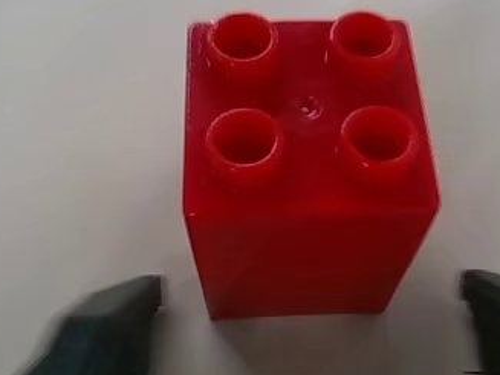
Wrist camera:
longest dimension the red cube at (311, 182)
5 cm.
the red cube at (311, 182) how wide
3 cm.
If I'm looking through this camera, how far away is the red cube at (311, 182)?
8 cm.
